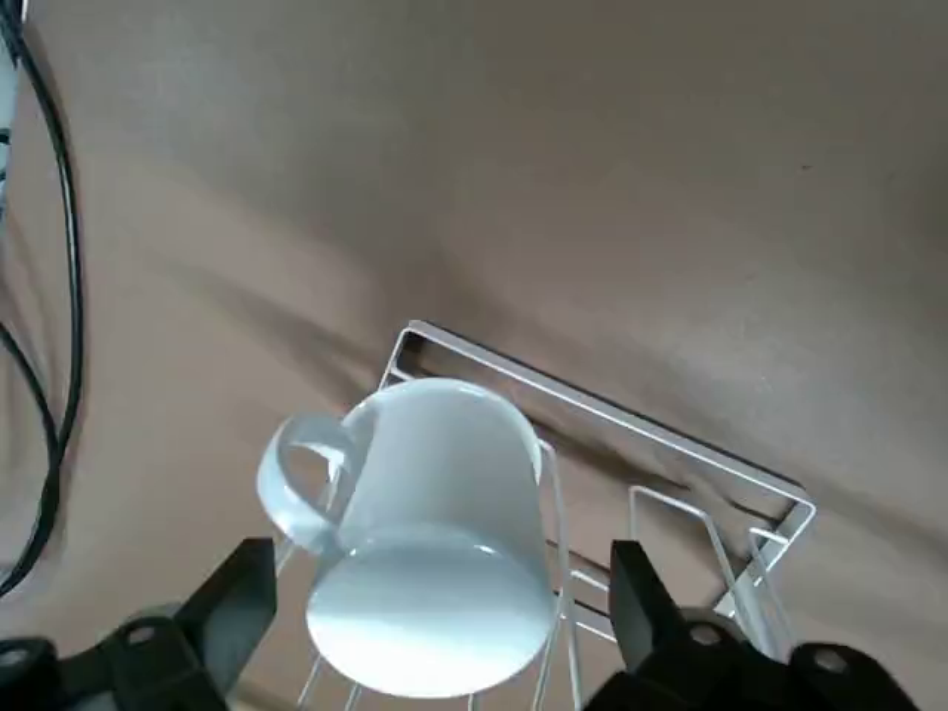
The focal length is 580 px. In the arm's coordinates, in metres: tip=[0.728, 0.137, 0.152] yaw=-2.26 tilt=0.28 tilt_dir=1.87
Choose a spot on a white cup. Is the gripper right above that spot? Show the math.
White cup: pixel (428, 548)
Going straight down, the gripper lands at: (446, 550)
Gap right in the image ~ -0.003 m
Gap up in the image ~ 0.007 m
Image right, in the arm's axes = (cos(yaw), sin(yaw)) = (cos(-2.26), sin(-2.26)) = (-0.636, -0.772)
Image up, in the arm's axes = (-sin(yaw), cos(yaw)) = (0.772, -0.636)
Move = gap right * image right + gap up * image up = -0.003 * (-0.636, -0.772) + 0.007 * (0.772, -0.636) = (0.007, -0.002) m
Target = tip + move = (0.728, 0.137) + (0.007, -0.002) = (0.735, 0.135) m
Length of the move = sqrt(0.007**2 + (-0.002)**2) = 0.007 m
Lined up (within 0.02 m)? 0.007 < 0.02, so yes
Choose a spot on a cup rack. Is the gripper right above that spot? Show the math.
Cup rack: pixel (686, 443)
Going straight down, the gripper lands at: (446, 550)
Gap right in the image ~ 0.092 m
Gap up in the image ~ -0.042 m, after correcting for the viewing angle (in raw pixels, the point is above the landing spot)
Image right, in the arm's axes = (cos(yaw), sin(yaw)) = (cos(-2.26), sin(-2.26)) = (-0.636, -0.772)
Image up, in the arm's axes = (-sin(yaw), cos(yaw)) = (0.772, -0.636)
Move = gap right * image right + gap up * image up = 0.092 * (-0.636, -0.772) + (-0.042) * (0.772, -0.636) = (-0.091, -0.044) m
Target = tip + move = (0.728, 0.137) + (-0.091, -0.044) = (0.637, 0.093) m
Length of the move = sqrt((-0.091)**2 + (-0.044)**2) = 0.101 m
Lined up (within 0.02 m)? 0.101 >= 0.02, so no
